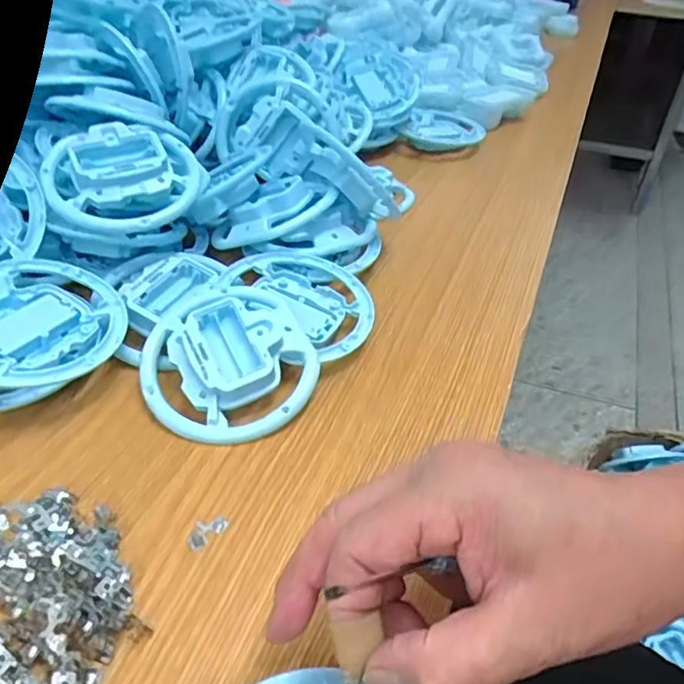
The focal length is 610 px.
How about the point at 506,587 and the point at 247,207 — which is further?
the point at 247,207

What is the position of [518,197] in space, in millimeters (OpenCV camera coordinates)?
(182, -149, 628)

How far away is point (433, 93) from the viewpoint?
0.728 m

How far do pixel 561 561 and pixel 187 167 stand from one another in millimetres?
374

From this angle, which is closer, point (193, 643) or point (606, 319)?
point (193, 643)

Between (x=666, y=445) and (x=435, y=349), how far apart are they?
1.735ft

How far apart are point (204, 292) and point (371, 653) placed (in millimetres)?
263

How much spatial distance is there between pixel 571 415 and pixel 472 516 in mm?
1352

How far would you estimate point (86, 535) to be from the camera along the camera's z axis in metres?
0.288

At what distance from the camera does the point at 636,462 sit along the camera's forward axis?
759mm

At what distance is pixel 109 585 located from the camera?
0.871 feet

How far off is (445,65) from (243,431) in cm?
62.9

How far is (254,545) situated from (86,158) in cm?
28.5

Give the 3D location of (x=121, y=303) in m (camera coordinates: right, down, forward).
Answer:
(-0.140, -0.025, 0.388)

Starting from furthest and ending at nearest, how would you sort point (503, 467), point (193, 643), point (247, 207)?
point (247, 207), point (193, 643), point (503, 467)

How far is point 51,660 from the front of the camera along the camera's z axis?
0.241 m

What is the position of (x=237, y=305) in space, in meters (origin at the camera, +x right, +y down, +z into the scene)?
(-0.063, -0.022, 0.367)

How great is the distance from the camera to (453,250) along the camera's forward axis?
1.687 feet

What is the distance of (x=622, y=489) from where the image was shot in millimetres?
204

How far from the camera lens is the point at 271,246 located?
0.458m

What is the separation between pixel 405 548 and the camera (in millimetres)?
197

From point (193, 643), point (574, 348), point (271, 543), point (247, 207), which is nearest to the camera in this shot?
point (193, 643)

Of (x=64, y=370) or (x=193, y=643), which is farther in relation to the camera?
(x=64, y=370)
